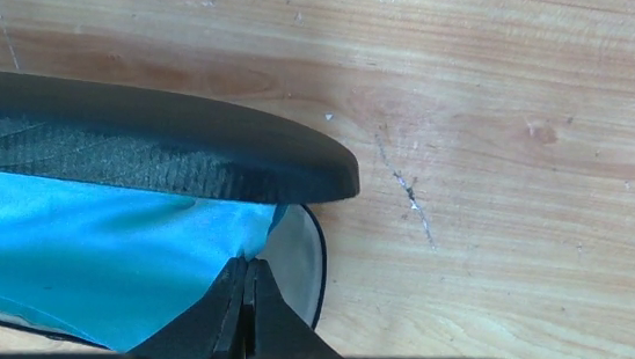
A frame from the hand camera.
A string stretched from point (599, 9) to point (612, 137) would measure 37 mm.
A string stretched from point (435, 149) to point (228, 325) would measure 94 mm.
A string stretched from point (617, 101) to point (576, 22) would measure 26 mm.
